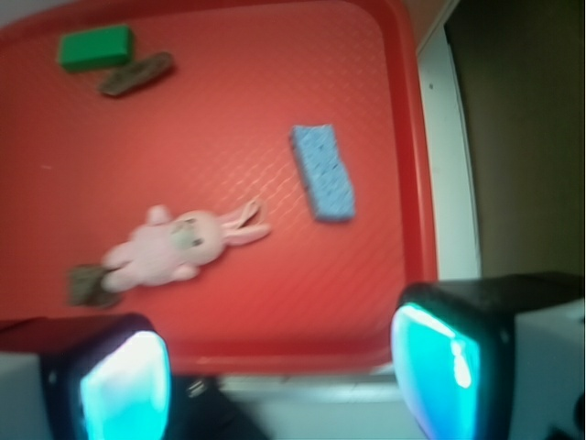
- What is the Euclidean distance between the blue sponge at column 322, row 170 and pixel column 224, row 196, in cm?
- About 7.1cm, straight-line.
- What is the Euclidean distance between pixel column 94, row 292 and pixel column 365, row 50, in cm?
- About 26.5cm, straight-line.
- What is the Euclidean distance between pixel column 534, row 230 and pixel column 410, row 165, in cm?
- About 8.4cm, straight-line.
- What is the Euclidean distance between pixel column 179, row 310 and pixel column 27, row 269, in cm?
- About 12.0cm, straight-line.
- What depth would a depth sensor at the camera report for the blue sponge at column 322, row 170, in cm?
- Roughly 19.6cm.
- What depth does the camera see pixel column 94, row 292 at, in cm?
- 20.2cm from the camera.
